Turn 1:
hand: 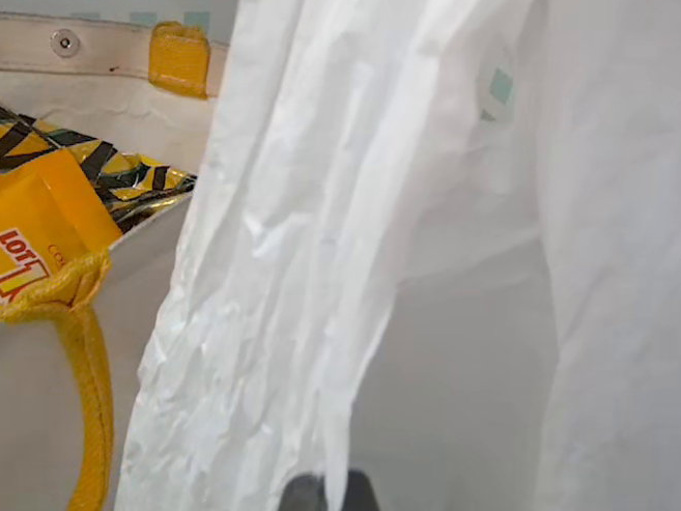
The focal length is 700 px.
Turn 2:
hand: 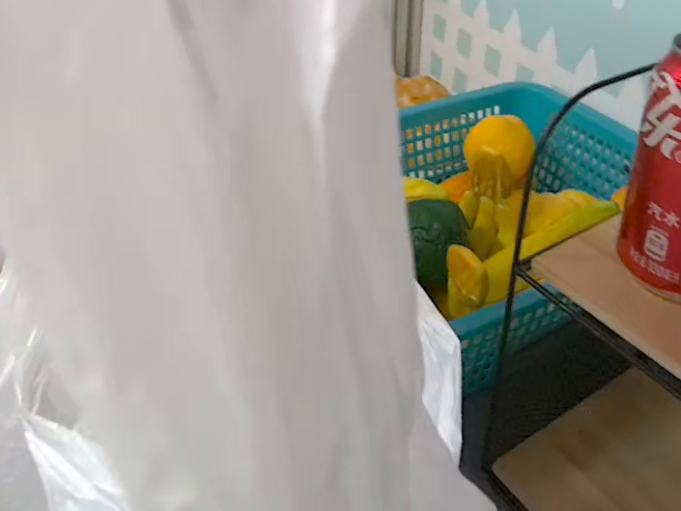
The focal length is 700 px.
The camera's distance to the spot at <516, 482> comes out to 47 cm.
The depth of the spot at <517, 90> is 70 cm.
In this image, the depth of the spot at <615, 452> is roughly 48 cm.
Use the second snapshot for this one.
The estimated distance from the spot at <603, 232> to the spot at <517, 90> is 34 cm.
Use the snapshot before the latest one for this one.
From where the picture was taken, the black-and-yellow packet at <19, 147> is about 37 cm away.
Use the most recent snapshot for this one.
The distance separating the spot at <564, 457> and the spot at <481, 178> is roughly 21 cm.
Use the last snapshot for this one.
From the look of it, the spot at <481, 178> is 58 cm from the camera.
